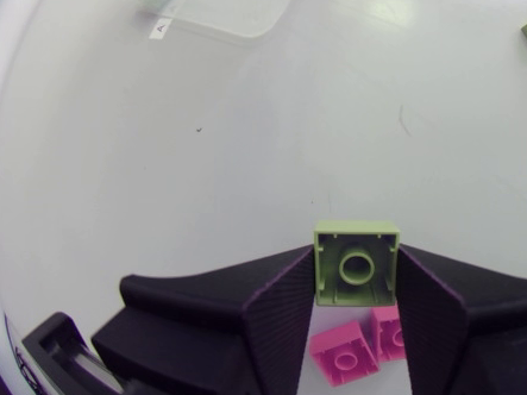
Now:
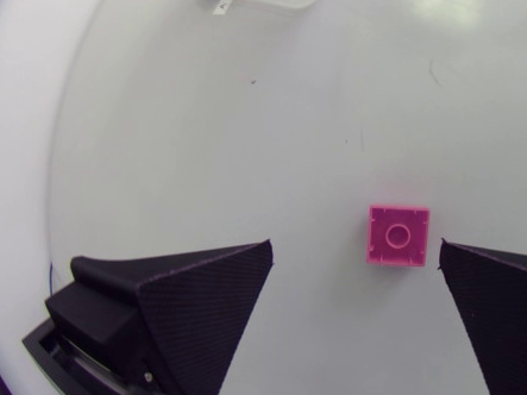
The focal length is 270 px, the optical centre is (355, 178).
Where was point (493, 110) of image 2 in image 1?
[459, 153]
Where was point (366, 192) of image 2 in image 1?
hidden
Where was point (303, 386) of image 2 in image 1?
out of view
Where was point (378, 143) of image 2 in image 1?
[346, 196]
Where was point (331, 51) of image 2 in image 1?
[289, 91]
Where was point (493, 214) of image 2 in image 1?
[460, 254]
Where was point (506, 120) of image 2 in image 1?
[471, 163]
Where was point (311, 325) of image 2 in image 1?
hidden
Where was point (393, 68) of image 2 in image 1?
[358, 112]
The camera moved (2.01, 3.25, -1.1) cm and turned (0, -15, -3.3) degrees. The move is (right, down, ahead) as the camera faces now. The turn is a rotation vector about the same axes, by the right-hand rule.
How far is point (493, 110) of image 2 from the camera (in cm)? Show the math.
Same point in image 1: (459, 153)
Lens distortion: too large to triangulate
Estimated depth: about 15.2 cm
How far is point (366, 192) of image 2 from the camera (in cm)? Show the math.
Same point in image 1: hidden, so can't triangulate
Estimated depth: about 16.2 cm
